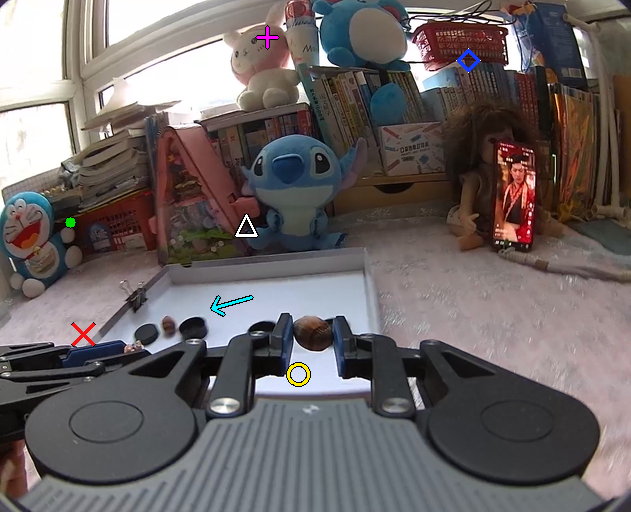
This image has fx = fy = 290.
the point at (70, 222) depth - 55.2cm
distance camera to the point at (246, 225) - 50.5cm
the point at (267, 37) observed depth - 51.6cm
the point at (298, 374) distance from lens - 23.7cm
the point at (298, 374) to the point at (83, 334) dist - 32.1cm
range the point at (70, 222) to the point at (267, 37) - 64.7cm
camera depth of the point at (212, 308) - 34.9cm
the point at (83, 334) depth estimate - 31.1cm
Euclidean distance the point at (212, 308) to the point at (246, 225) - 19.4cm
